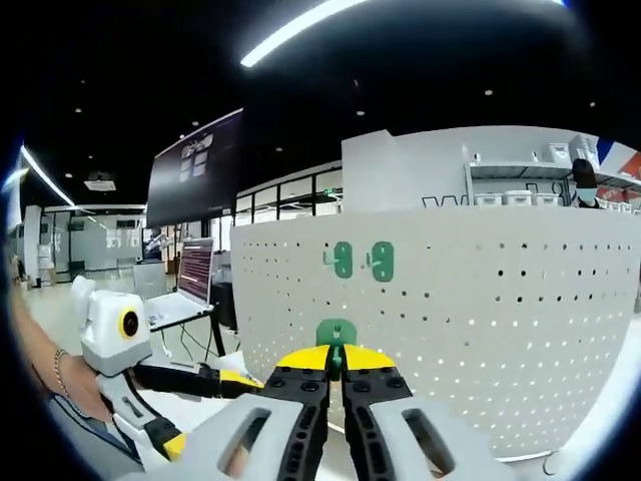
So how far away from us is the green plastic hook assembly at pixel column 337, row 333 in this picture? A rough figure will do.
Close to 12 cm.

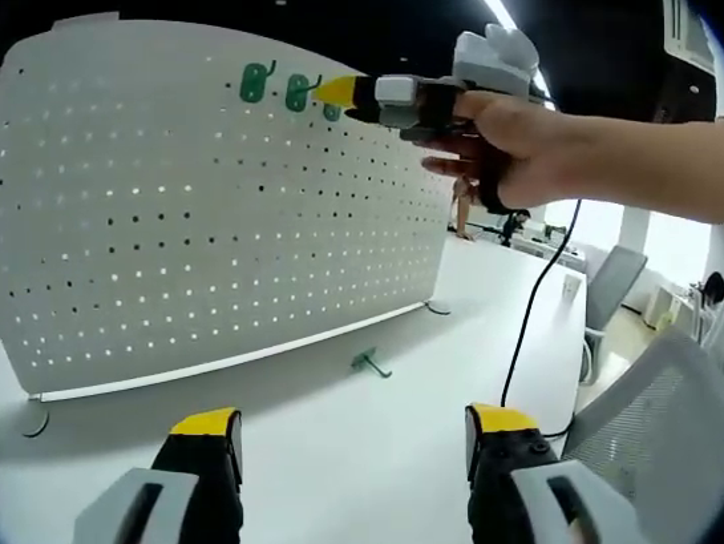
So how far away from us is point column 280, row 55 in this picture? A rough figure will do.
Close to 22 cm.

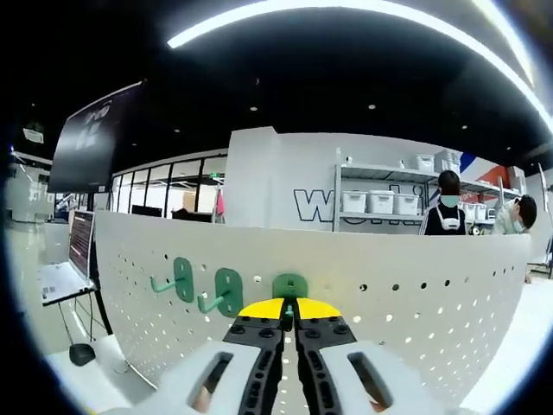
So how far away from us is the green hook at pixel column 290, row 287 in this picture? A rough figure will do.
Close to 12 cm.

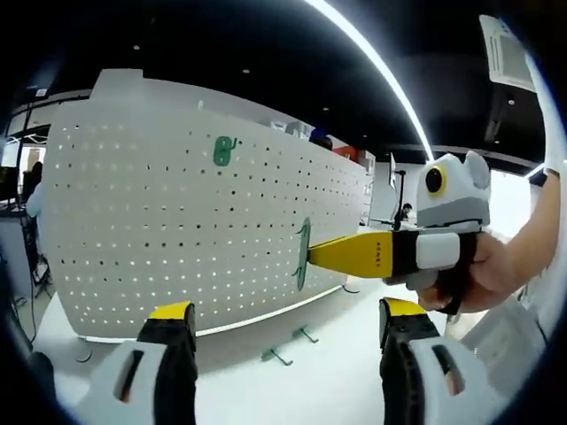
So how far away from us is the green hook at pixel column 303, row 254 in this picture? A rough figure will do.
Close to 11 cm.

